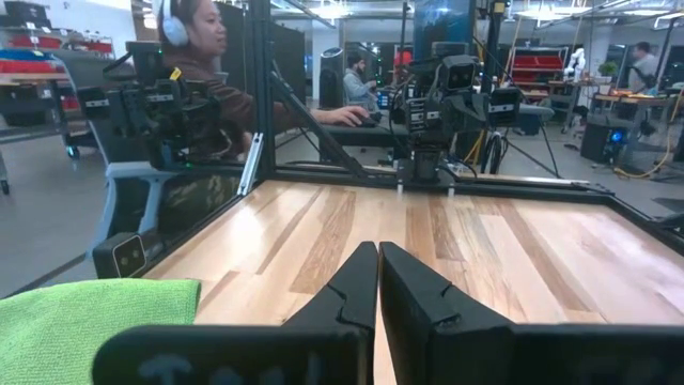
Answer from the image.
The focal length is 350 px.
fingertip-to-towel seen at column 60, row 319 lateral offset = left: 0.213 m
depth at the towel seen at column 60, row 319 = 0.246 m
